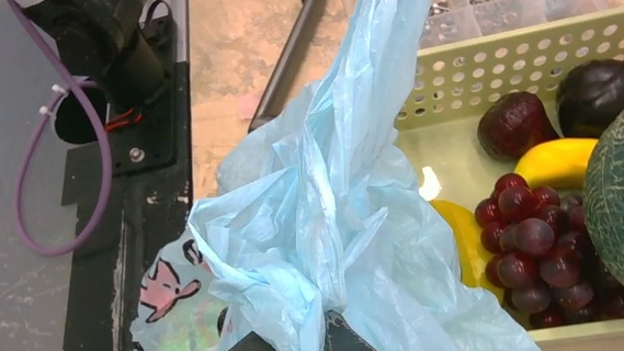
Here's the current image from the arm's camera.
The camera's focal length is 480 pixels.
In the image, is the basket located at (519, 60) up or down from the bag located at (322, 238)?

up

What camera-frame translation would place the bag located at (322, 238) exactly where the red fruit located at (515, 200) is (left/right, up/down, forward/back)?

right 11.9 centimeters / up 1.5 centimeters / forward 17.5 centimeters

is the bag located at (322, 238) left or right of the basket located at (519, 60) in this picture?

left

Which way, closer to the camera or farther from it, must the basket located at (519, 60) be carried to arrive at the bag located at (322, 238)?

closer

